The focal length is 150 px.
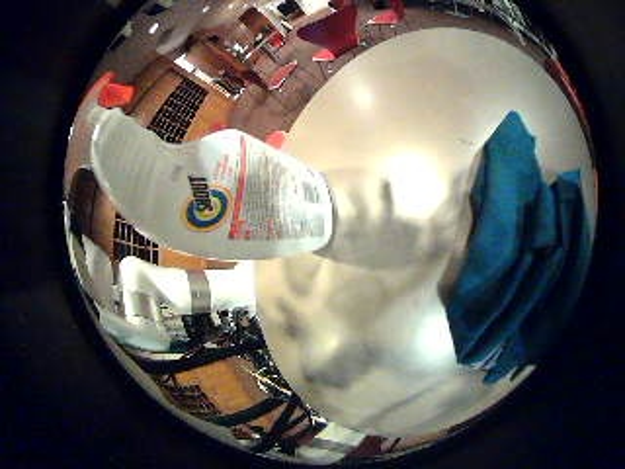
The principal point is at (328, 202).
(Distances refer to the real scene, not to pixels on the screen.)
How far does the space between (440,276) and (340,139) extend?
206 mm

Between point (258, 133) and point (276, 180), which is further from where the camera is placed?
point (258, 133)

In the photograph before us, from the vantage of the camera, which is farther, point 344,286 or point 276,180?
point 344,286

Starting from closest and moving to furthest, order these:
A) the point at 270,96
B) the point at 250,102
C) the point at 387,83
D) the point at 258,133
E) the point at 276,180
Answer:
the point at 276,180 < the point at 387,83 < the point at 258,133 < the point at 270,96 < the point at 250,102

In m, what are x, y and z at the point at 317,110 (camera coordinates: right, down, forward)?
(-0.029, -0.157, 0.253)

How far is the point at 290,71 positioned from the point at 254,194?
1.926 m

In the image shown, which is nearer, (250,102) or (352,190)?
(352,190)

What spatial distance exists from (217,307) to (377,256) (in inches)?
13.84

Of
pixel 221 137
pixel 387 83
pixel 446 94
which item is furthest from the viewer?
pixel 387 83

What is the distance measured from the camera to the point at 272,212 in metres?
0.104

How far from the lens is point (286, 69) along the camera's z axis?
1409 mm

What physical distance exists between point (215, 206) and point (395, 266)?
0.156 m

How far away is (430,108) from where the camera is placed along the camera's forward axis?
15.3cm

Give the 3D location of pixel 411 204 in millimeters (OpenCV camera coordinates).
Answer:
(80, 10, 140)

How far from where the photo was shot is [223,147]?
79mm

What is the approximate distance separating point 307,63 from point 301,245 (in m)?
2.779

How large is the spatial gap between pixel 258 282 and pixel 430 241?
0.843 feet

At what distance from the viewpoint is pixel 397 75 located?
0.193 m

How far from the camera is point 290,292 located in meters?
0.176

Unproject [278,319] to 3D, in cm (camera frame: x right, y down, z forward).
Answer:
(-8.3, 19.1, 17.2)

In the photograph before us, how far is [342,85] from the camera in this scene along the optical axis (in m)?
0.244

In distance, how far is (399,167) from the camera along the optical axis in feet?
0.512

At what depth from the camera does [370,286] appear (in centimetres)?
13.5
